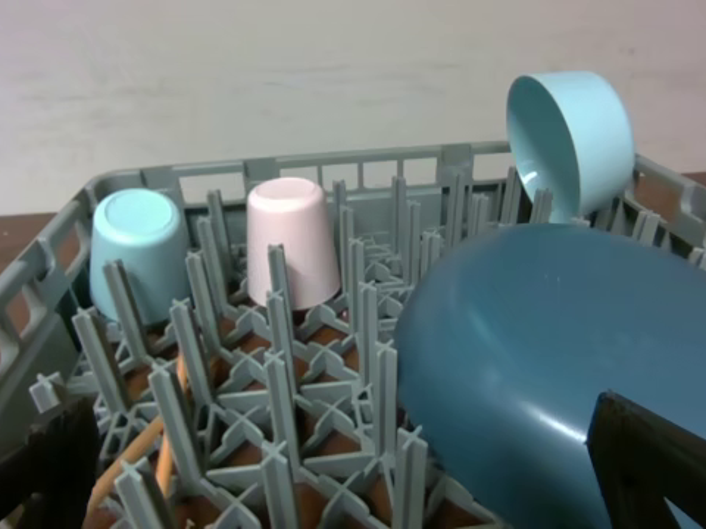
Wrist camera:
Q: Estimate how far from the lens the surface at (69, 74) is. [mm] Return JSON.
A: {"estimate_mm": 518}
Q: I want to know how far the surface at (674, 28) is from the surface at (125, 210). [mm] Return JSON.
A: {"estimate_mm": 627}
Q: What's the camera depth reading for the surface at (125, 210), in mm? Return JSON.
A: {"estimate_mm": 327}
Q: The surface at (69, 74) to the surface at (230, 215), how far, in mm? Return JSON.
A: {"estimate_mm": 258}
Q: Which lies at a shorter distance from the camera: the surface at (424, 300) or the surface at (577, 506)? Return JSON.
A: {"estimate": "surface at (577, 506)"}
